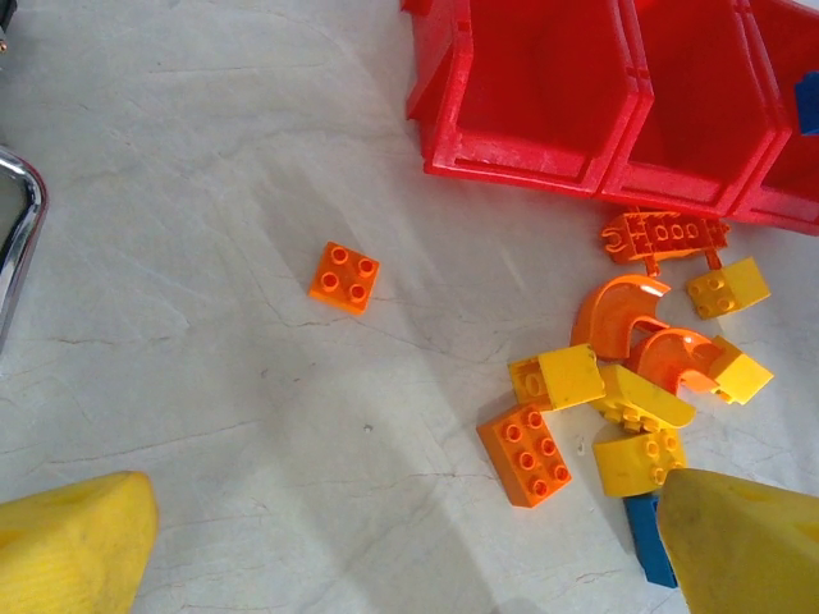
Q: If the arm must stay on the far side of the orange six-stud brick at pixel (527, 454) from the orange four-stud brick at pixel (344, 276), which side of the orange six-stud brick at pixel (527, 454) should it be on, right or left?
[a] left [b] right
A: b
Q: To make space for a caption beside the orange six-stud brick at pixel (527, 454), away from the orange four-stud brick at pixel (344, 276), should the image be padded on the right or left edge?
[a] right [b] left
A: a
